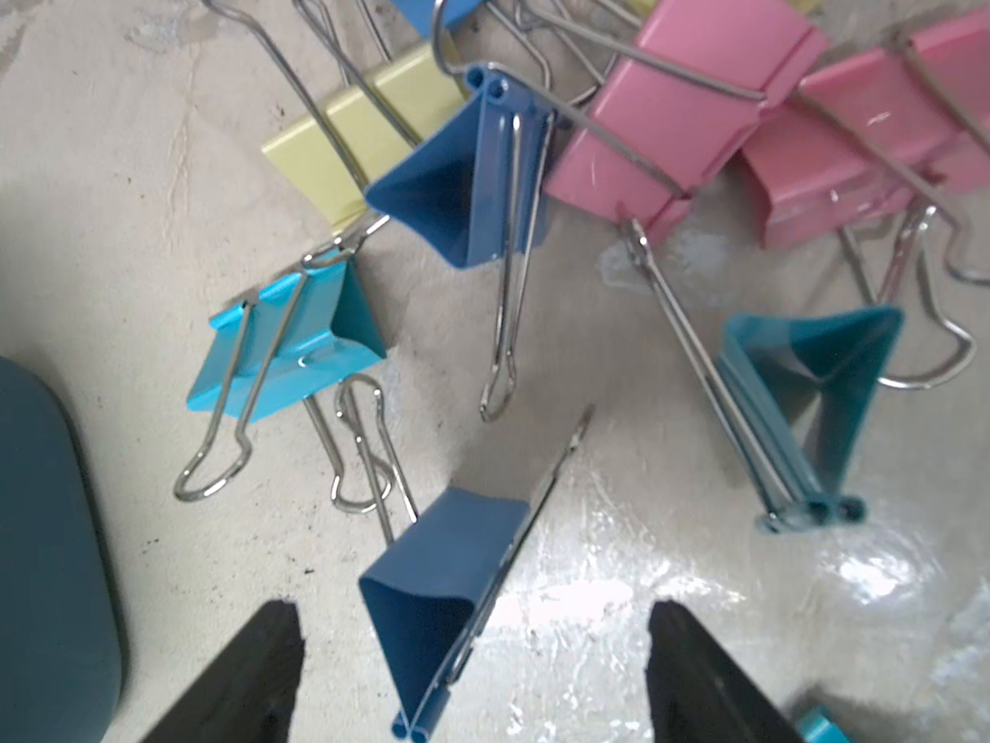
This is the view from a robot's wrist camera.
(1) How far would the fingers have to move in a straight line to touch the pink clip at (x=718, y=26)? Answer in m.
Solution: approximately 0.112 m
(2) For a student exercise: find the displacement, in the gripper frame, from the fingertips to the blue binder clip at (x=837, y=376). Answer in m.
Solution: right: 0.064 m, then up: 0.037 m, then forward: 0.021 m
